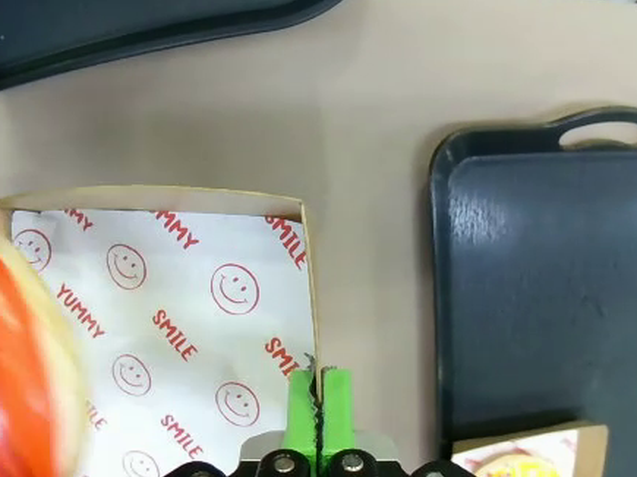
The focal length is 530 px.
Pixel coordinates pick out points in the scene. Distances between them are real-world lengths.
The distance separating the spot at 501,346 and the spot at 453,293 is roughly 0.058 m.
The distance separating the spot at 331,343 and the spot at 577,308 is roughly 0.191 m.
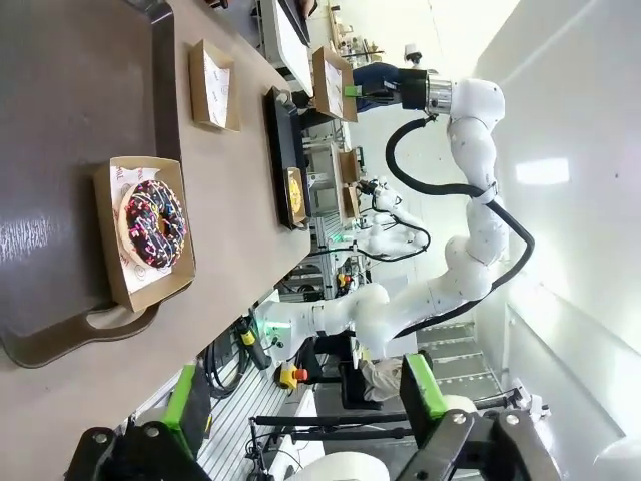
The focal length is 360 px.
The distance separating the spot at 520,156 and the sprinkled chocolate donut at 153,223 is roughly 3.673 m.
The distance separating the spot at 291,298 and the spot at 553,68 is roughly 2.764 m.
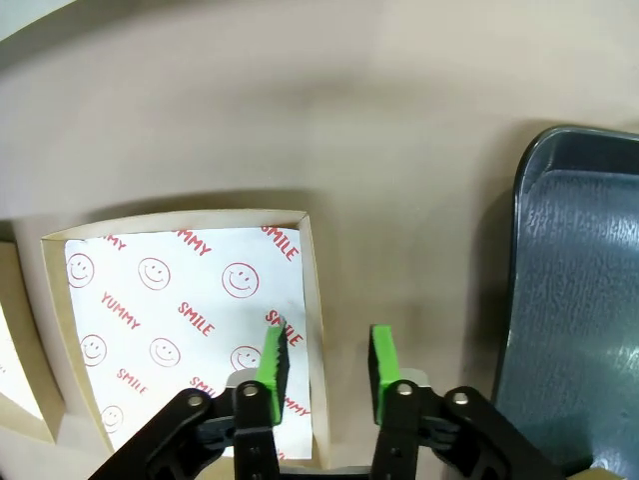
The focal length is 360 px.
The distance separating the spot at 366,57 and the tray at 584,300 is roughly 0.167 m.
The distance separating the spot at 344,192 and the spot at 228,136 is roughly 0.057 m.
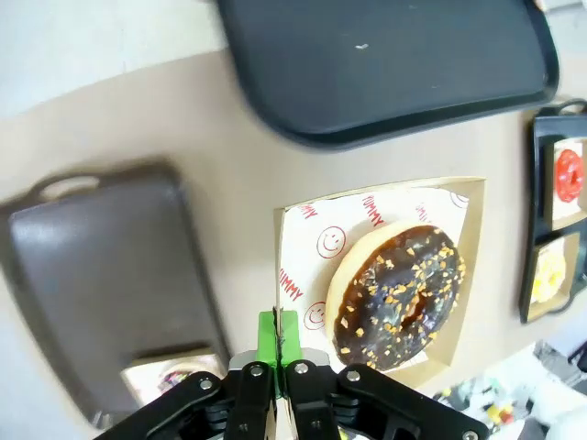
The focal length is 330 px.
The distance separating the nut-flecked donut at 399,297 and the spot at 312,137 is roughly 0.237 m.
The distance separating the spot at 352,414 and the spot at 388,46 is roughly 0.374 m.
